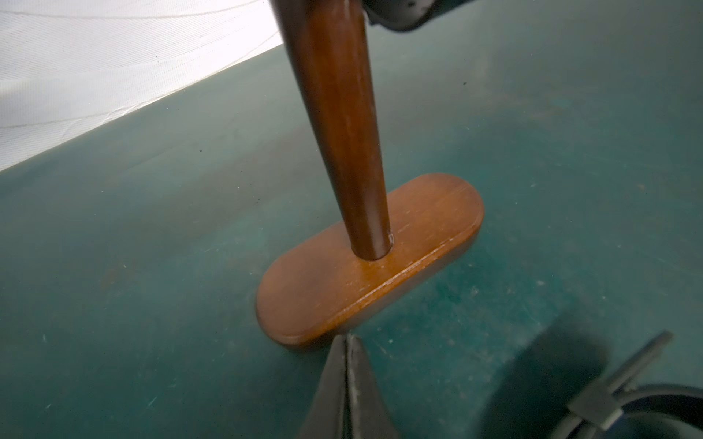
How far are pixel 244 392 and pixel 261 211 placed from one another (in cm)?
9.9

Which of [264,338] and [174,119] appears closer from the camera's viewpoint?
[264,338]

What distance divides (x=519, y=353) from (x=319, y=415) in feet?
0.27

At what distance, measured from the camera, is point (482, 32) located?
10.39 inches

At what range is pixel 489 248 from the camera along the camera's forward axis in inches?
4.85

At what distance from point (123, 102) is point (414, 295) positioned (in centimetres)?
43.6

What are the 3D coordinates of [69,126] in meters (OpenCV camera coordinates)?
(-0.358, -0.103, 0.316)

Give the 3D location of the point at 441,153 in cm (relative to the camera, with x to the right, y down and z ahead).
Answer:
(6.5, -3.8, 16.9)

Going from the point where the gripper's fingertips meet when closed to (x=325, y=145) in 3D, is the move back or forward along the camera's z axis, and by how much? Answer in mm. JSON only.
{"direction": "back", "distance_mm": 24}

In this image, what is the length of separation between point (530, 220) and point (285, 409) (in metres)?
0.14

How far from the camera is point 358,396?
66mm

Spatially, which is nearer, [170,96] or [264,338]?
[264,338]

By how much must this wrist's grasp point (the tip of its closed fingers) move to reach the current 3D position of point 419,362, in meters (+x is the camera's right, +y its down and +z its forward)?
(0.030, 0.007, 0.006)

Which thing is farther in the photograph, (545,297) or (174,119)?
(174,119)

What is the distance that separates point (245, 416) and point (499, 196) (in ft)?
0.53

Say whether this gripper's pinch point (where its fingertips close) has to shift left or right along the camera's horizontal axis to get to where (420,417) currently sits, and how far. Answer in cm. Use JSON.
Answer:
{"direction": "right", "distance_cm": 2.7}

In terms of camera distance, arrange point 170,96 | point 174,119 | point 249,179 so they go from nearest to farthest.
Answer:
1. point 249,179
2. point 174,119
3. point 170,96

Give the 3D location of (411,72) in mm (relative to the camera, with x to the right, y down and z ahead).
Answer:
(64, -130, 243)

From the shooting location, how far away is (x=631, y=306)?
0.320 feet

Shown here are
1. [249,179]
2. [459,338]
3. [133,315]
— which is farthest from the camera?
[249,179]

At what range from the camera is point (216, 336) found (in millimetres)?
124

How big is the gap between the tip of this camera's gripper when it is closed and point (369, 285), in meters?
0.03

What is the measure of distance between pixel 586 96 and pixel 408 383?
215mm

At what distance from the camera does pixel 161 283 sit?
0.15 metres

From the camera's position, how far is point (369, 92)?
6.3cm

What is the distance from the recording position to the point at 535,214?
129 mm

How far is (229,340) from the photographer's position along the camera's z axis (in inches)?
4.81
